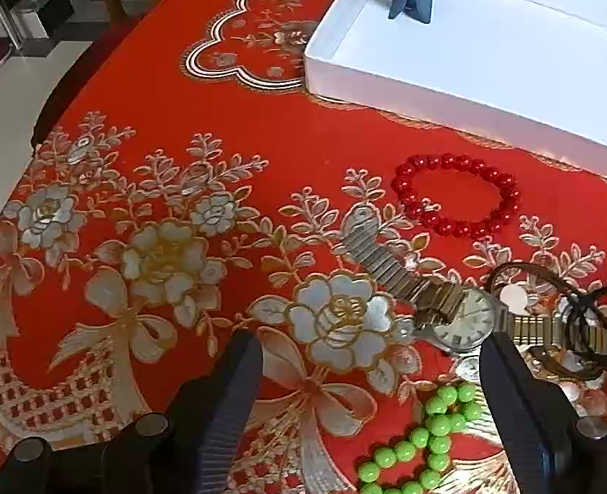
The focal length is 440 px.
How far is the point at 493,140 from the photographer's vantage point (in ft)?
0.839

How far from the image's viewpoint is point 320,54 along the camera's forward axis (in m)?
0.278

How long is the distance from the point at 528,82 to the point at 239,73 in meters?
0.211

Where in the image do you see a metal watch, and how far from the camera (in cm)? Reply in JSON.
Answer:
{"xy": [465, 316], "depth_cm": 19.6}

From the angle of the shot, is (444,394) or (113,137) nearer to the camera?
(444,394)

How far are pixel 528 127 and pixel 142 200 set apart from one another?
235 mm

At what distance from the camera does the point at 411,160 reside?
252mm

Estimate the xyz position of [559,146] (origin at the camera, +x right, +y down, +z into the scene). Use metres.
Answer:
(0.154, -0.061, 0.231)

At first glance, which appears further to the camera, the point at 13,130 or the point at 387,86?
the point at 13,130

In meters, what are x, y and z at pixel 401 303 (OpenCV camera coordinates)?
(0.048, 0.028, 0.214)

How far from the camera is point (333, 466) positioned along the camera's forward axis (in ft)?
0.596

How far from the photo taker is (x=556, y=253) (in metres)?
0.217

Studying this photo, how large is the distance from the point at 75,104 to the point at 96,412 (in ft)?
0.773

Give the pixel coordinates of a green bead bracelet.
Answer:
[418, 446]

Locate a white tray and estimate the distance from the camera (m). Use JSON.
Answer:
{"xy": [347, 82], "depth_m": 0.261}

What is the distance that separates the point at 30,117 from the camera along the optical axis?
1.460 metres

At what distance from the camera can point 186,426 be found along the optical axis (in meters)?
0.081

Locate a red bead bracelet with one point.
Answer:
(458, 195)

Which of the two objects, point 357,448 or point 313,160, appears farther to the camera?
point 313,160

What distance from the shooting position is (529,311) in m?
0.203

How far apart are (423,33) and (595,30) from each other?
0.176 m
